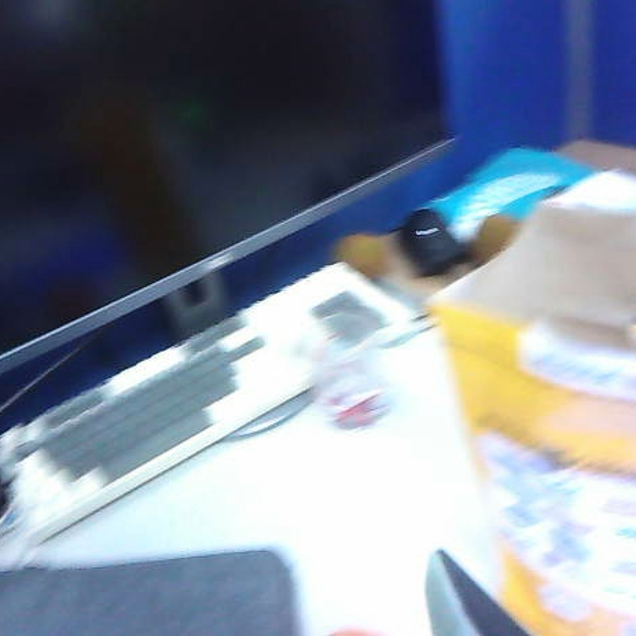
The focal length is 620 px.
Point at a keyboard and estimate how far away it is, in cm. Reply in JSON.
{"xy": [95, 447], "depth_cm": 61.2}
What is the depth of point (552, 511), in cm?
30.3
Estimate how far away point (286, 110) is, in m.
0.568
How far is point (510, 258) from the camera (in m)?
0.303
